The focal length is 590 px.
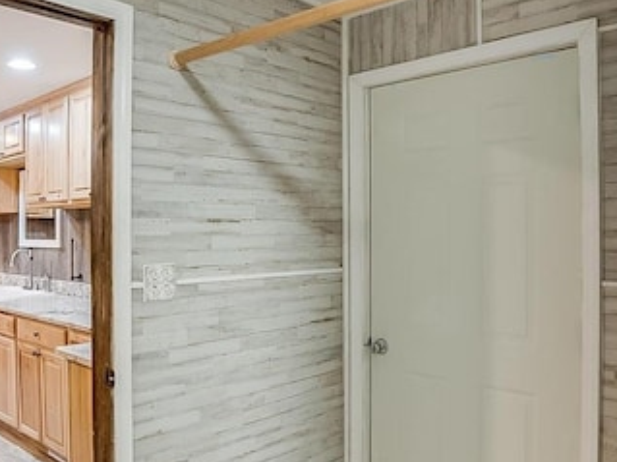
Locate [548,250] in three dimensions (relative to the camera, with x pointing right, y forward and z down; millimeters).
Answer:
(868, 2209, 77)

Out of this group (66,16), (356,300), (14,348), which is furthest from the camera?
(14,348)

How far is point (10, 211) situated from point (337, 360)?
12.4 feet

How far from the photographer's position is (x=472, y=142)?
2.40m

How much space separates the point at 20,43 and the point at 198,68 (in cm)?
141

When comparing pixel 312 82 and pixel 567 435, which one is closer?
pixel 567 435

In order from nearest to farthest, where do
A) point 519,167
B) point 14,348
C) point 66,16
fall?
point 66,16 < point 519,167 < point 14,348

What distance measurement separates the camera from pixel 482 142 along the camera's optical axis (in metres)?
2.37

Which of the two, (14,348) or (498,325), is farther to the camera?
(14,348)

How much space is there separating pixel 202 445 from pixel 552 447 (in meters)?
1.29

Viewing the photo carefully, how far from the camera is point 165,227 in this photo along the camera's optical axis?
2049 millimetres

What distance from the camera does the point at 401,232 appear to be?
8.61ft

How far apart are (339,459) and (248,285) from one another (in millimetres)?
1009

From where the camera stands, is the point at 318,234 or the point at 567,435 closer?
the point at 567,435

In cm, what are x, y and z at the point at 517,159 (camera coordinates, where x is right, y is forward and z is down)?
(77, 229, -26)

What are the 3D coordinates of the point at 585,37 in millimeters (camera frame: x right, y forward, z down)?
(926, 2106, -643)

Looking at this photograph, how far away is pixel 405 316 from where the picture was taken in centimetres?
261

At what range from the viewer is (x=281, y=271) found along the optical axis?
2.49m

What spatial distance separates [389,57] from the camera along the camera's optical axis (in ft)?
8.69

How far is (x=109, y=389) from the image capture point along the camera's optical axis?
1.90 metres

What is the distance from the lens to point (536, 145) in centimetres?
224

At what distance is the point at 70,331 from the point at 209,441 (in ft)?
4.97

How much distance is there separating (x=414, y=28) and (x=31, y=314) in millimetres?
2815
